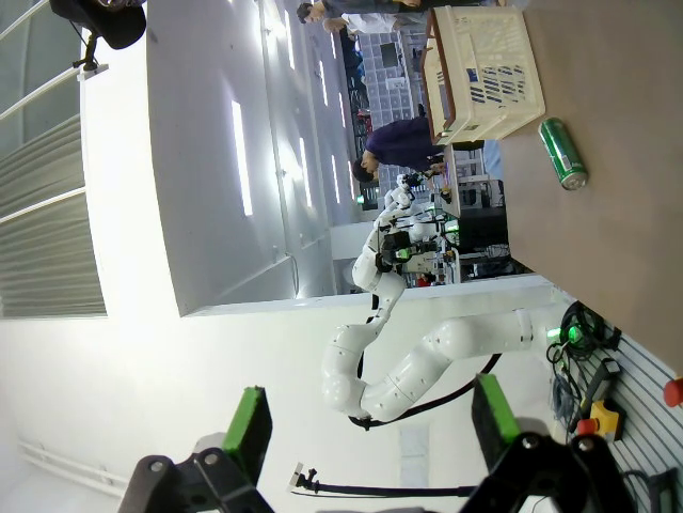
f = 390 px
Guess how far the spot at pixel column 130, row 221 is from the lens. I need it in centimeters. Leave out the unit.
214.6
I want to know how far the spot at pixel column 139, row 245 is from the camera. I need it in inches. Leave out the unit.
84.0
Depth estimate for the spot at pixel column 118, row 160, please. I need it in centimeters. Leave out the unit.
217.0
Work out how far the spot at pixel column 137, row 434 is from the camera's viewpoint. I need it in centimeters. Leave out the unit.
196.7
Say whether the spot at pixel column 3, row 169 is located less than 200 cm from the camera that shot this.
no
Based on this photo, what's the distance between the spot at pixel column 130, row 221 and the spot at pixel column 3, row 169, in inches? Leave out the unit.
82.3
